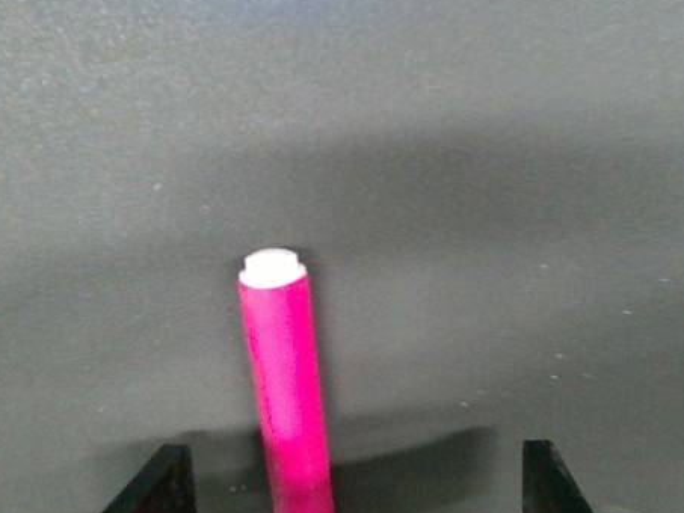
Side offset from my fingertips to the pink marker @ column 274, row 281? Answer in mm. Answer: Left by 18 mm
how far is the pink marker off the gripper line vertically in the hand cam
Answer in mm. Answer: Up by 60 mm
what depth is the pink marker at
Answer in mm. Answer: 134 mm
